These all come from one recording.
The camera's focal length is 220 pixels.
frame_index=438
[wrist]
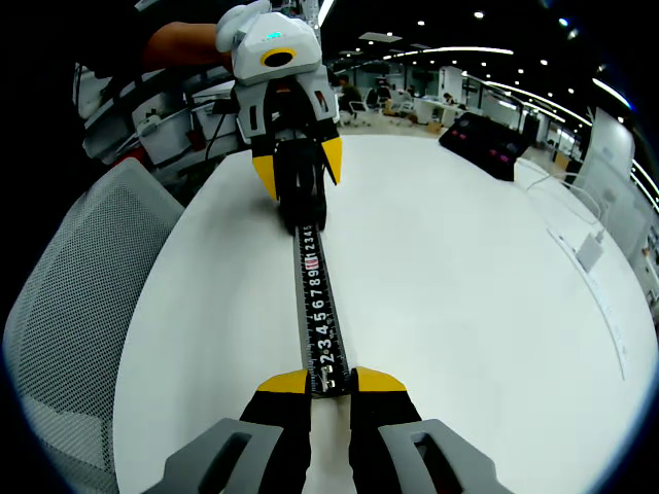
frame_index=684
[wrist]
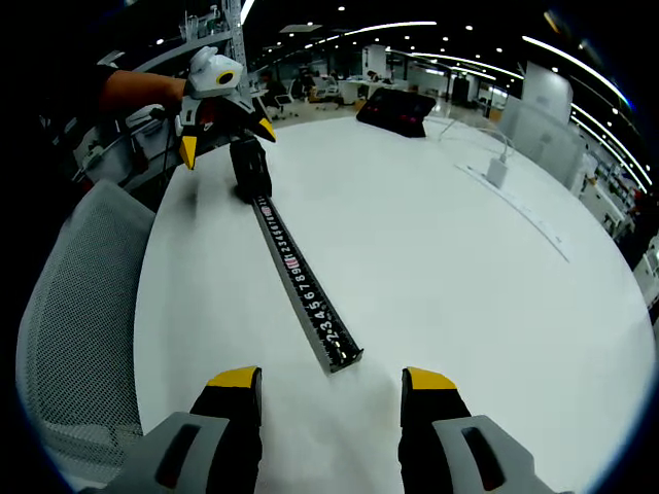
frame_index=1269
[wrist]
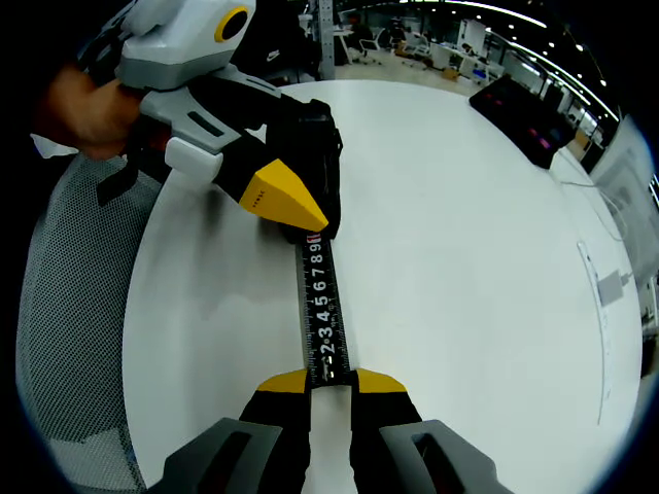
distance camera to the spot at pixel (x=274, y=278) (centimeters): 15.3
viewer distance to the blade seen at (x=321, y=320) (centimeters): 11.8
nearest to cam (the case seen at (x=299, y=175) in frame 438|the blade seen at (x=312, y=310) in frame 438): blade
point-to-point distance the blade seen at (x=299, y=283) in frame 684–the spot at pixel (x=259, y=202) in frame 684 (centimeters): 14.7
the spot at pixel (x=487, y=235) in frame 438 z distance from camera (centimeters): 20.5
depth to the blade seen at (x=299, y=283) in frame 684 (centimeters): 18.3
